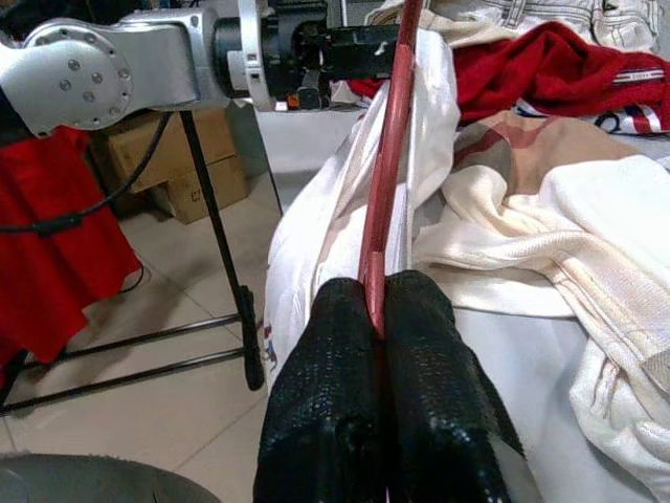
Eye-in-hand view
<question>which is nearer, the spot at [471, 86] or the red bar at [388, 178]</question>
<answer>red bar at [388, 178]</answer>
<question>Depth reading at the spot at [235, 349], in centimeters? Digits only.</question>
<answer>108.7</answer>
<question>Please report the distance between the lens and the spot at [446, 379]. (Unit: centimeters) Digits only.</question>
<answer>6.0</answer>
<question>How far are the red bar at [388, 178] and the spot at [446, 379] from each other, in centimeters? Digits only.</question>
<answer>4.7</answer>
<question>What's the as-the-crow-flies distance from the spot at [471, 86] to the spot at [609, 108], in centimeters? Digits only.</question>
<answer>11.7</answer>
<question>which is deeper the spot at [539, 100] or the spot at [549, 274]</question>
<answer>spot at [539, 100]</answer>
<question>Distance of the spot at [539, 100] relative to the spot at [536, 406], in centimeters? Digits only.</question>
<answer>30.9</answer>
